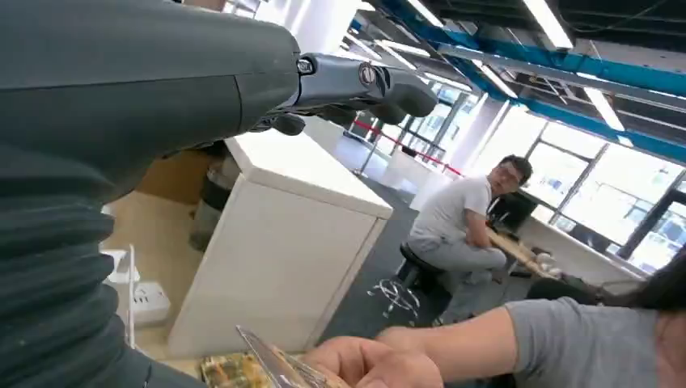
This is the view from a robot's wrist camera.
<question>Depth order question: does the spot at pixel <468, 313> come after the spot at pixel <221, 352> going away from the camera? Return a boolean.</question>
<answer>True</answer>
<question>I'm wondering how far the spot at pixel <221, 352> is from the spot at pixel <468, 313>.</question>
<answer>Around 206 cm.</answer>
